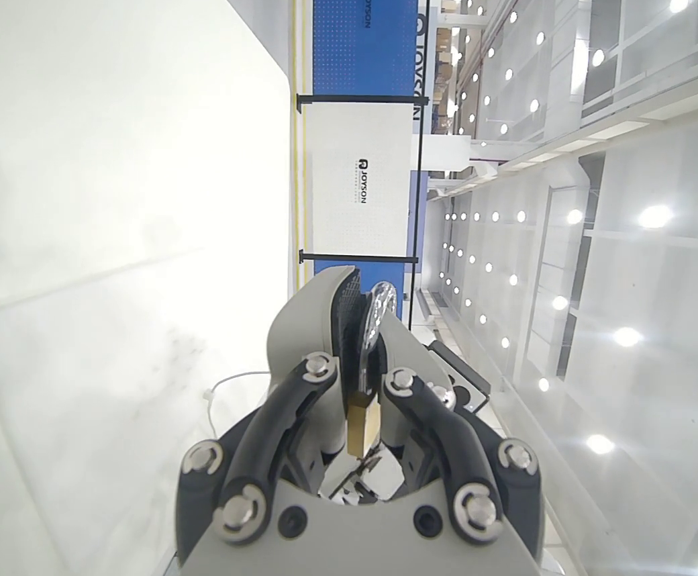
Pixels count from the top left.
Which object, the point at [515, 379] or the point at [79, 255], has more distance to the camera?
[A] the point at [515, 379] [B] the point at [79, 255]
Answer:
[A] the point at [515, 379]
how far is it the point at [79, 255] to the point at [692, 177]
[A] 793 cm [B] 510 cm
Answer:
[A] 793 cm
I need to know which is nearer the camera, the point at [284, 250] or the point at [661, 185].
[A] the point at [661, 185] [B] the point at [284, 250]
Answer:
[B] the point at [284, 250]
